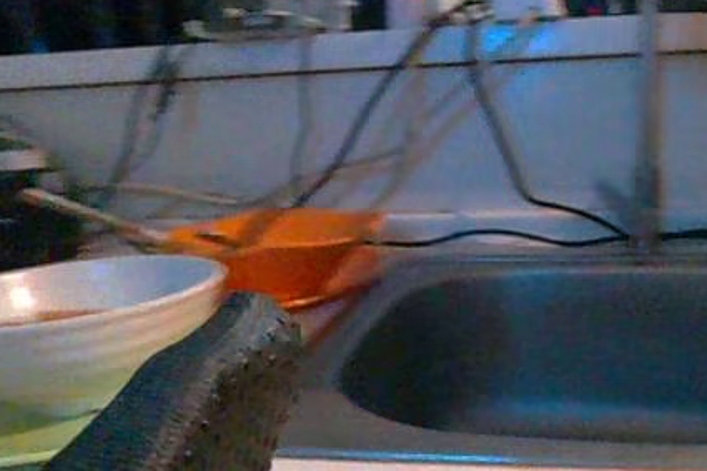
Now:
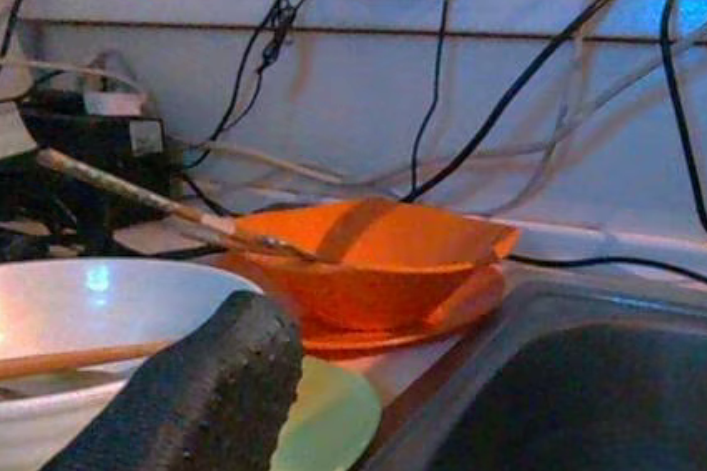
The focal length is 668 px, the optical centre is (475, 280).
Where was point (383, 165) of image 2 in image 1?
[269, 183]
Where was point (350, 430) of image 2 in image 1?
hidden
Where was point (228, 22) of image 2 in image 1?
[117, 80]
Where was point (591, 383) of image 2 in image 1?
[456, 322]
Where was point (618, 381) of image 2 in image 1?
[476, 318]
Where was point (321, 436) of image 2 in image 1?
hidden
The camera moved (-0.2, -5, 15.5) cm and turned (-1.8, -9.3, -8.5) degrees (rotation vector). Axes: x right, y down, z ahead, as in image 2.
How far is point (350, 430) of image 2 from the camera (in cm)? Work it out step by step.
Same point in image 1: hidden, so can't triangulate
Depth by eye ≈ 28.5 cm
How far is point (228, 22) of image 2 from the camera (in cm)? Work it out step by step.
Same point in image 1: (117, 80)
Lens distortion: small
Corrected for the turn = (117, 80) rotated by (1.8, 9.3, 8.5) degrees = (275, 30)
Shift in x = 275 − 228 = 47 px
Pixels from centre = 275 − 475 = -200 px
Depth = (focal length × move right − pixels from centre × move ahead) / shift = (668 × (-0.2) − (-200) × 15.5) / 47 = (-133.6 − (-3100)) / 47 = 2966.4 / 47 = 63.1 cm
